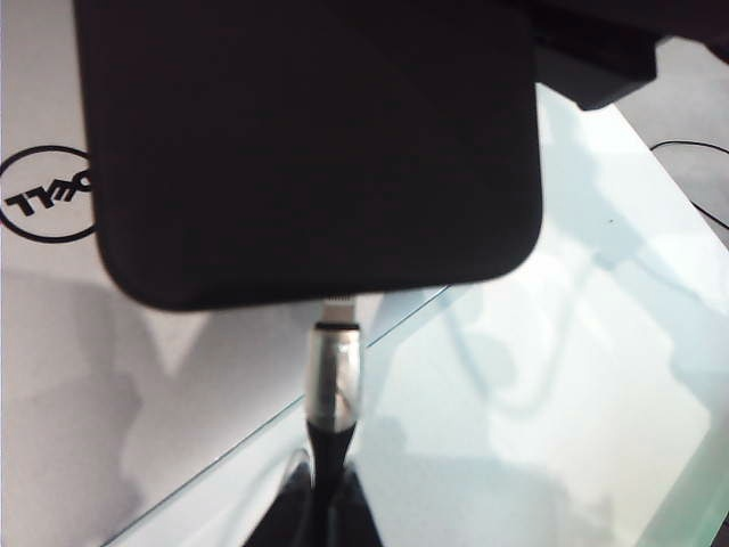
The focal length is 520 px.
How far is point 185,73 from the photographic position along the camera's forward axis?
0.08 metres

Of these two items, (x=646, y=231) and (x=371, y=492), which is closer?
(x=371, y=492)

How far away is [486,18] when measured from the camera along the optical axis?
0.297ft

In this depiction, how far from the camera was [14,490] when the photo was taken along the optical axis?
0.506ft

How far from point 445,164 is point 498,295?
198 mm

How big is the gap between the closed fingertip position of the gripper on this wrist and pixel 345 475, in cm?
0.9

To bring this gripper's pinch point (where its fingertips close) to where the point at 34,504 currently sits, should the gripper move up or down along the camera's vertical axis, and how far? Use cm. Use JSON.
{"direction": "down", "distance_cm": 3.1}

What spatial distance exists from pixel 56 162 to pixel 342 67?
0.519 feet

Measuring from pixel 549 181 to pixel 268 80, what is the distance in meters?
0.28

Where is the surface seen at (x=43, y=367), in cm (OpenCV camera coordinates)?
(-10.7, 3.0, 16.9)

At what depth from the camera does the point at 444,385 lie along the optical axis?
0.797ft

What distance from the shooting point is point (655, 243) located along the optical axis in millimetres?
344

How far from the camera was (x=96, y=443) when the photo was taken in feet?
0.55

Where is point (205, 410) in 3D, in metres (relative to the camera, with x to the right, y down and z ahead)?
(-0.059, 0.048, 0.183)

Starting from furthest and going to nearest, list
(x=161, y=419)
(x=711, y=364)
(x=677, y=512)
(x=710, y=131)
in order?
(x=710, y=131) → (x=711, y=364) → (x=677, y=512) → (x=161, y=419)

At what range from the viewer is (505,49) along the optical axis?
3.61 inches

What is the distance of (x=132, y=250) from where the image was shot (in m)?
0.08

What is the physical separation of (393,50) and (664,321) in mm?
300

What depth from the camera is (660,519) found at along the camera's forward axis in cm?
26.5

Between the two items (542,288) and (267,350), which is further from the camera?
(542,288)

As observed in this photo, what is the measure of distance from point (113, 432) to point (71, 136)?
4.46 inches

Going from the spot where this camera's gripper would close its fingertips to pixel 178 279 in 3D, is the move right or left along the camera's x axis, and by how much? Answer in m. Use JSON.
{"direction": "left", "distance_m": 0.021}

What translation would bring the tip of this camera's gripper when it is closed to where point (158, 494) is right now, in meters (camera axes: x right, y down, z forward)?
(-0.061, 0.033, 0.074)

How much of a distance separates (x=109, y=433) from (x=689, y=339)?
1.053 feet

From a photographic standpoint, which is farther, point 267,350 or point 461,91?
point 267,350

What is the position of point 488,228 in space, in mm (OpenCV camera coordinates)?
(20, -8, 92)

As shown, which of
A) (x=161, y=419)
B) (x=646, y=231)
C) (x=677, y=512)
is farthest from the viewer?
(x=646, y=231)
